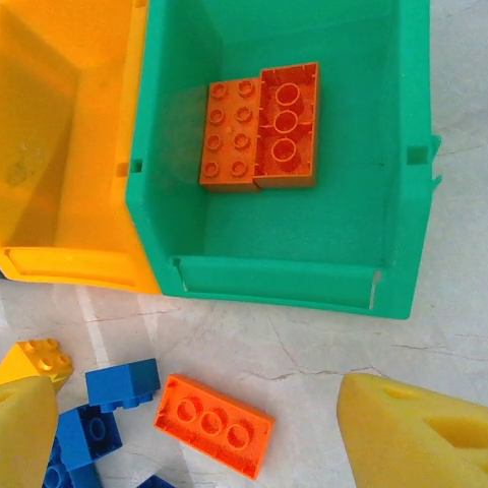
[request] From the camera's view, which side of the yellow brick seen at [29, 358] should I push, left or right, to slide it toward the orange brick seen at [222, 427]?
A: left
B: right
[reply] A: left
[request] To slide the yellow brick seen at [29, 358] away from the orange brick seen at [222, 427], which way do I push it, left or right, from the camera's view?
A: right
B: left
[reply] B: left
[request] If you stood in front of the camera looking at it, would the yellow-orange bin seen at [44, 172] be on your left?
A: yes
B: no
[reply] B: no
